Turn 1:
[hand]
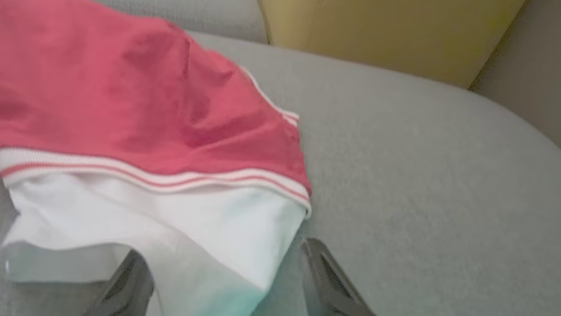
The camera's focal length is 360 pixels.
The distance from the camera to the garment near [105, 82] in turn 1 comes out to 200 mm.
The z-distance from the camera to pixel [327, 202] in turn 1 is 215 mm.
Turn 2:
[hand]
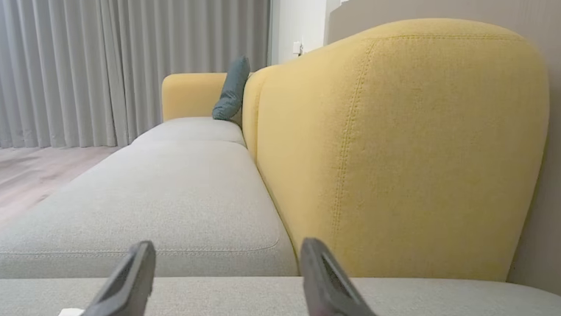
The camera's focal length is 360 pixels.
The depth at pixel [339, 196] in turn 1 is 223 mm.
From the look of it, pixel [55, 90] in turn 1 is 180 mm from the camera.
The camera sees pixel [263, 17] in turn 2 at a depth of 3713 mm.
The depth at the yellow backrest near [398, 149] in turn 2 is 519 mm.
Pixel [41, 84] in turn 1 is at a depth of 178 mm.
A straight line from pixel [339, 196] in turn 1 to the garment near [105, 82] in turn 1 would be 150 mm long.
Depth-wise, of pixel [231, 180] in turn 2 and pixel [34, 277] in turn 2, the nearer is pixel [34, 277] in turn 2.
